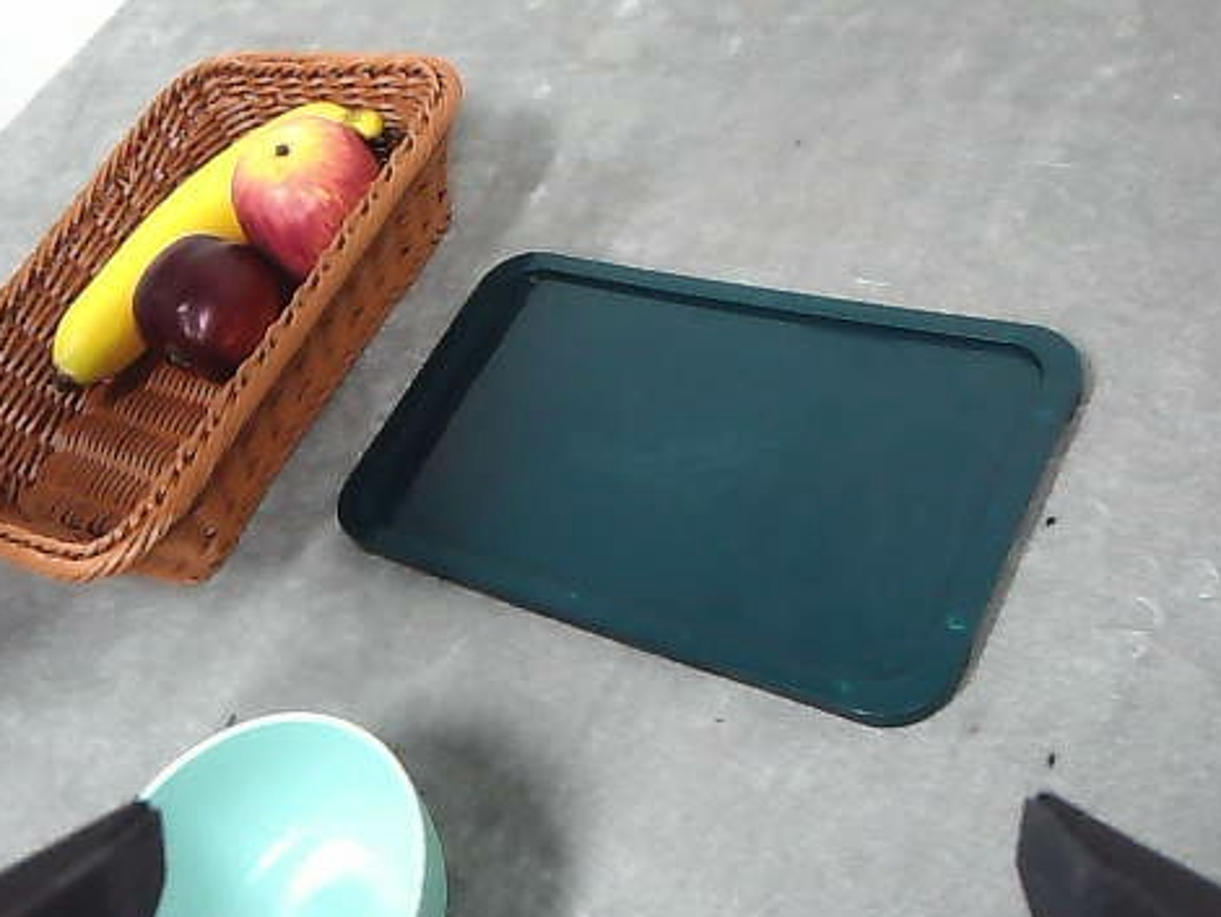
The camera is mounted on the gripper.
Relative to the camera, the dark tray sits at a depth of 0.45 m.
Measured point to point, the banana at x=118, y=297 and the dark purple fruit at x=211, y=305 are 0.07 m apart.
For the red apple-like fruit at x=300, y=188, the width is 0.07 m.
Seen from the camera, the banana lies at a depth of 0.55 m.
